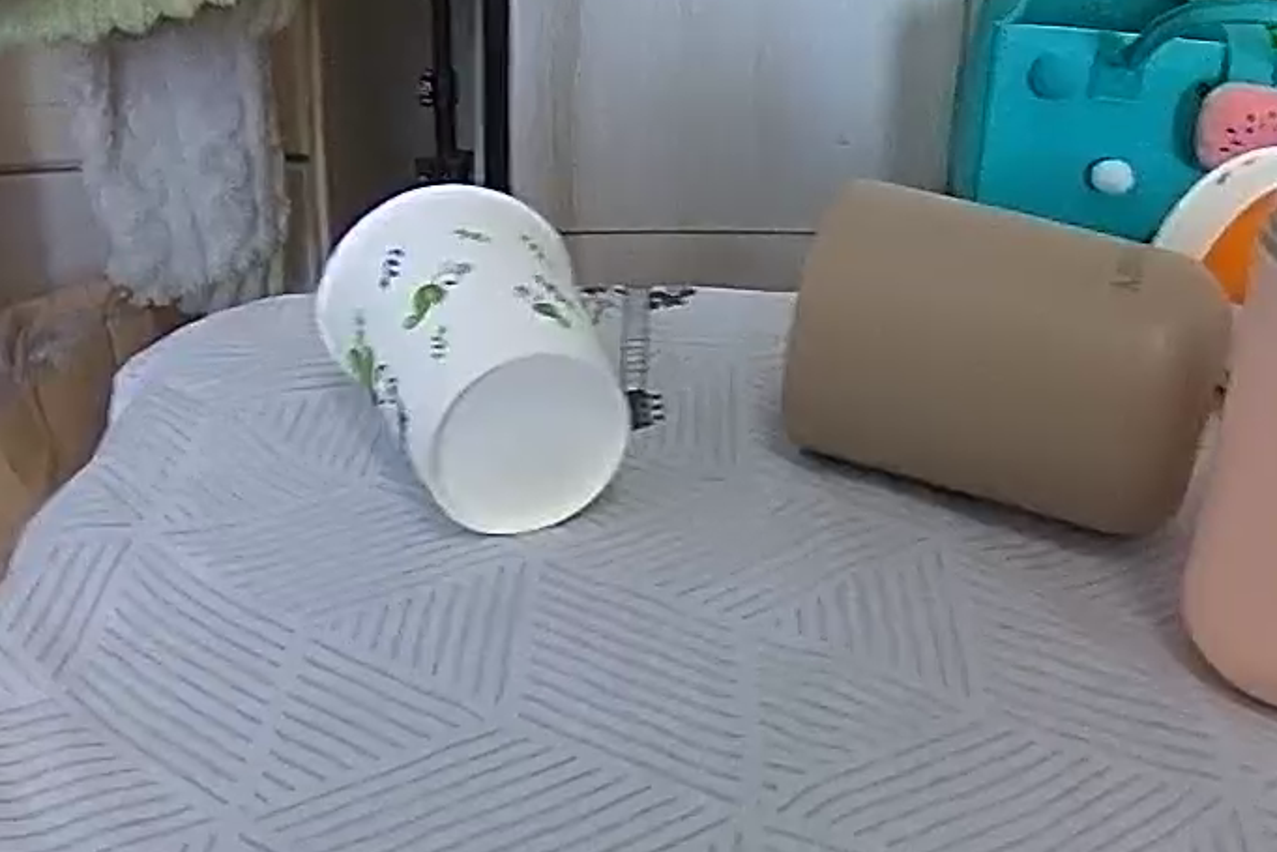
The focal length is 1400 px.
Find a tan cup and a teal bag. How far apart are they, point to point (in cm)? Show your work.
Tan cup: pixel (982, 352), depth ≈ 34.2 cm
Teal bag: pixel (1086, 73), depth ≈ 84.9 cm
Gap across the image ≈ 30.7 cm
Depth gap = 84.9 − 34.2 = 50.7 cm
Distance = √(gap across the image² + depth gap²) = √(30.7² + 50.7²) = 59.3 cm
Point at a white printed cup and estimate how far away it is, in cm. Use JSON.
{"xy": [452, 311], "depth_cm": 33.3}
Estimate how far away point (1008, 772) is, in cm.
29.0
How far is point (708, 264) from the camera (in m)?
1.104
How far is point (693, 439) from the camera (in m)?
0.399
